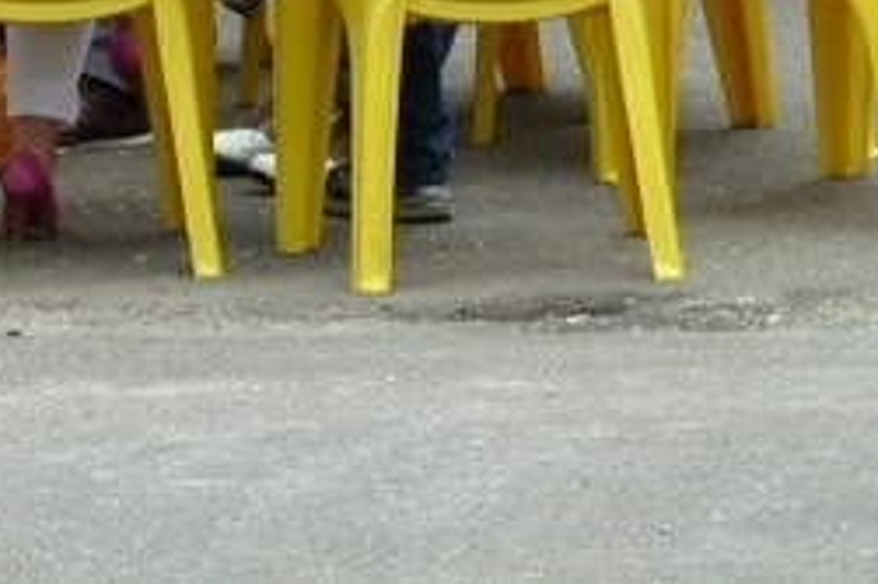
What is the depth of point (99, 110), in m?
13.884
